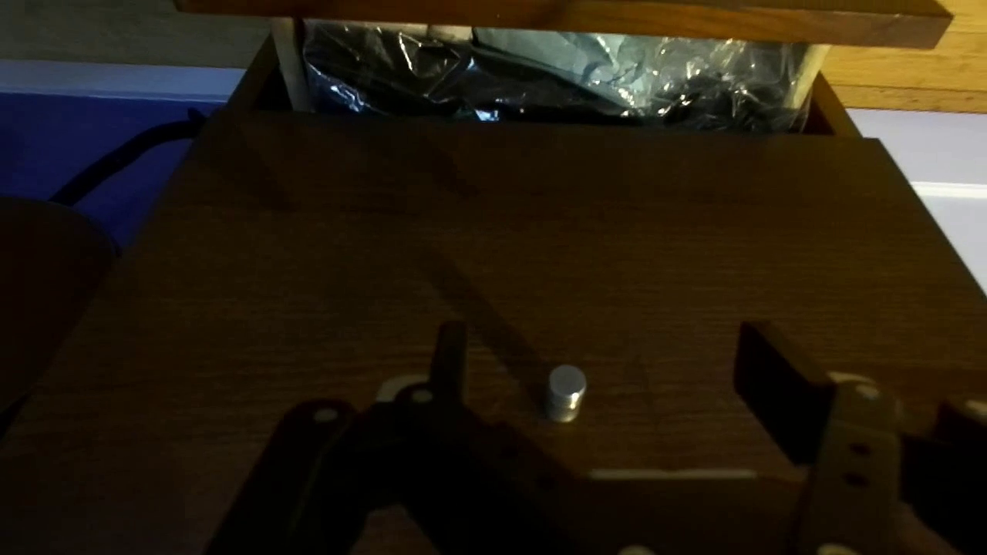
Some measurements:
> Determine the physical width of the small silver knob. Report lengths in inches.
0.5
> For this image, determine the depth of the small silver knob. Report lengths in inches.
6.9
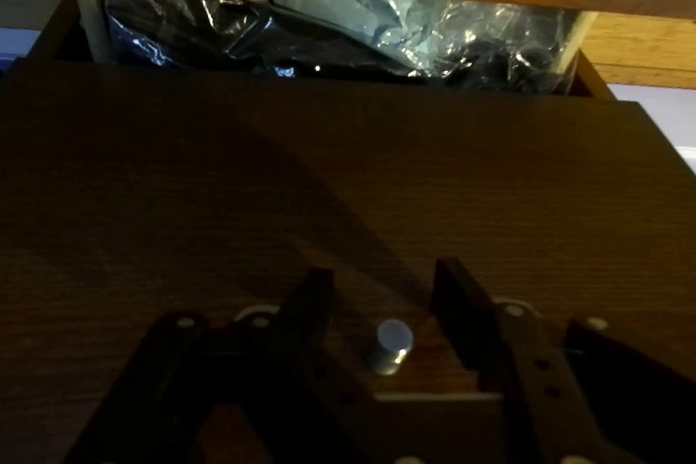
> For this image, determine the depth of the pulled-out drawer. Report lengths in inches.
8.8
